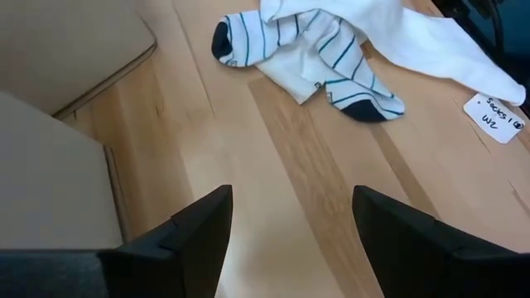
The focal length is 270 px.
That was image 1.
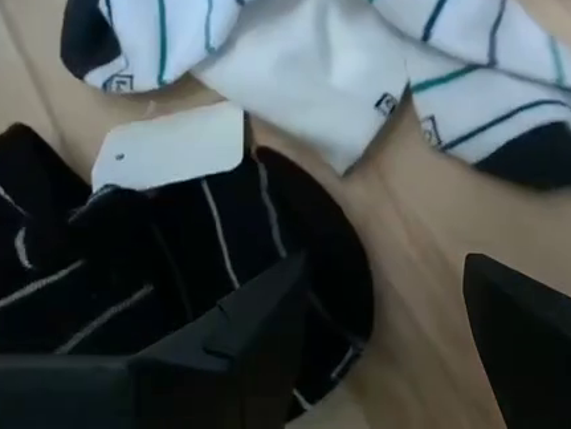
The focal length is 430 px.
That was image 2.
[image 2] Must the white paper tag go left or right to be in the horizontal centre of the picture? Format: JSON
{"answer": "right"}

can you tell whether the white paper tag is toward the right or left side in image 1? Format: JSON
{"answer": "right"}

